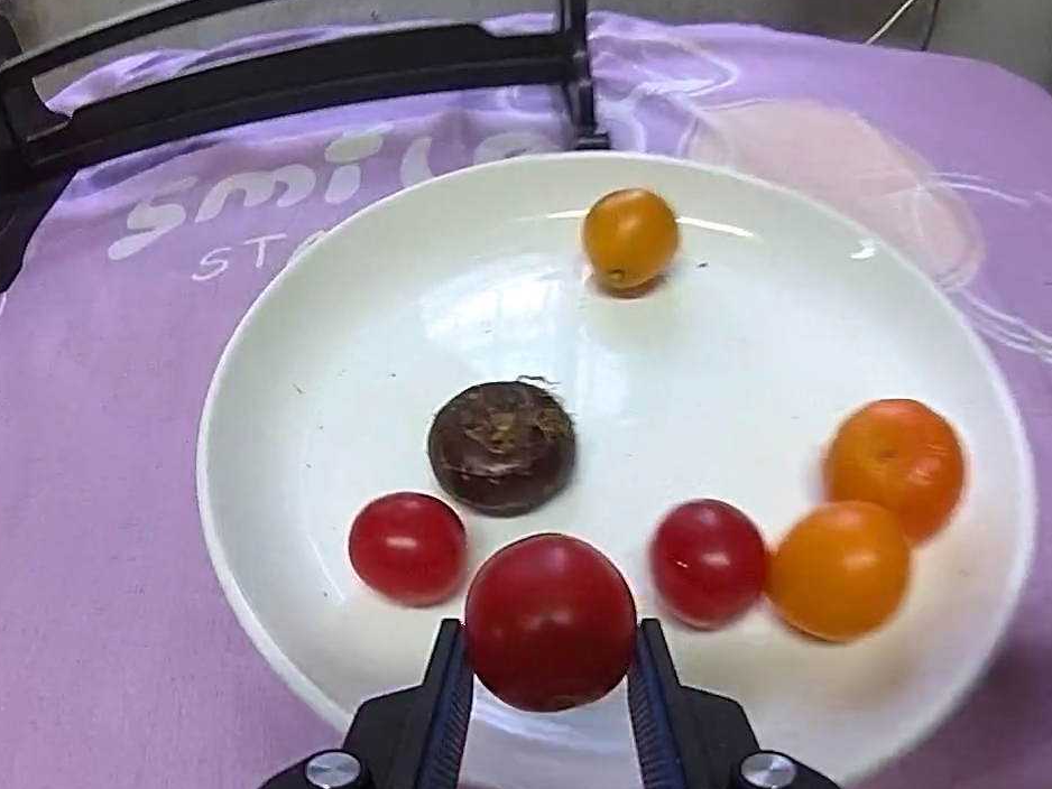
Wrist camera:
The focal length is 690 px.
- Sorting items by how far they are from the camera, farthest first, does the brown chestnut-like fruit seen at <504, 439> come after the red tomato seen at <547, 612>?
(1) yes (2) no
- (2) no
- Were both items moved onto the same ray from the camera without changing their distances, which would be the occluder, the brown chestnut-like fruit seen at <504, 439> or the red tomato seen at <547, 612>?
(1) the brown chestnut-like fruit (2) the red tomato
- (2) the red tomato
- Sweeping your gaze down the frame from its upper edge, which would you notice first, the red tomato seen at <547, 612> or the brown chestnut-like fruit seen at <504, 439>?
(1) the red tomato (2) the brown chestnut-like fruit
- (2) the brown chestnut-like fruit
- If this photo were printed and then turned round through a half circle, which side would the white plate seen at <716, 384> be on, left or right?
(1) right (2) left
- (2) left
